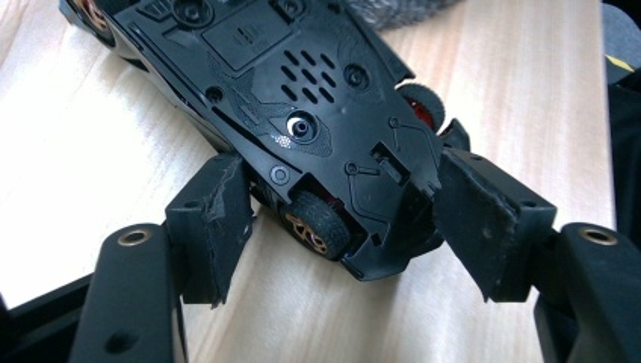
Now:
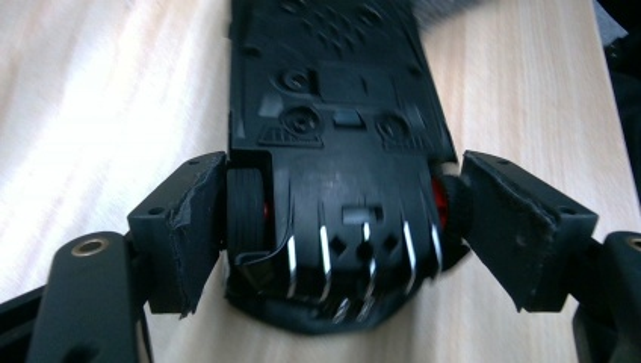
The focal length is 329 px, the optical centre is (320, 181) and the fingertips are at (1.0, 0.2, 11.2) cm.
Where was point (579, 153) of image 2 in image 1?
[560, 154]
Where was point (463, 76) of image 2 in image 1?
[452, 68]
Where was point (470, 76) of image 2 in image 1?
[460, 69]
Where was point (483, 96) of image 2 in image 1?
[469, 89]
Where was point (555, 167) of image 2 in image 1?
[533, 165]
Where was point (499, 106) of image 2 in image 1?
[485, 101]
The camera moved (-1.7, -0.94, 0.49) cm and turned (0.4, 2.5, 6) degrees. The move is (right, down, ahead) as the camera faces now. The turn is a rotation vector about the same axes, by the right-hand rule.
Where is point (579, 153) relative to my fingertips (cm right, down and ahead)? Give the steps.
Match in image 1: (560, 154)
Lens distortion: small
Without the rotation = (560, 154) rotated by (-0.4, -2.5, -6) degrees = (535, 134)
Parallax in x = 535 - 579 = -44 px
Pixels from centre = 535 - 320 = 215 px
Depth = (focal length × move right - pixels from centre × move ahead) / parallax = (329 × (-1.7) - 215 × 0.49) / (-44) = (-559.3 - 105.35) / (-44) = -664.65 / (-44) = 15.1 cm
Right of the camera = (x - centre x) × depth / focal length = (579 - 320) × 15.1 / 329 = 11.9 cm
Down from the camera = (y - centre y) × depth / focal length = (153 - 181) × 15.1 / 329 = -1.3 cm
From the fingertips = (right, down, depth) - fingertips = (11.9, -1.3, 15.1) - (1.0, 0.2, 11.2) = (10.9, -1.5, 3.9) cm
Would closing now pinch that exact spot? no
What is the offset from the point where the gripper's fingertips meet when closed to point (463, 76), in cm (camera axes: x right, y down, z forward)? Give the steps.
Match in image 1: (452, 68)
Lens distortion: small
Without the rotation = (452, 68) rotated by (-0.4, -2.5, -6) degrees = (423, 60)
Parallax in x = 423 - 463 = -40 px
Pixels from centre = 423 - 320 = 103 px
Depth = (focal length × move right - pixels from centre × move ahead) / parallax = (329 × (-1.7) - 103 × 0.49) / (-40) = (-559.3 - 50.47) / (-40) = -609.77 / (-40) = 15.2 cm
Right of the camera = (x - centre x) × depth / focal length = (463 - 320) × 15.2 / 329 = 6.6 cm
Down from the camera = (y - centre y) × depth / focal length = (76 - 181) × 15.2 / 329 = -4.9 cm
From the fingertips = (right, down, depth) - fingertips = (6.6, -4.9, 15.2) - (1.0, 0.2, 11.2) = (5.6, -5.1, 4.0) cm
Would closing now pinch that exact spot? no
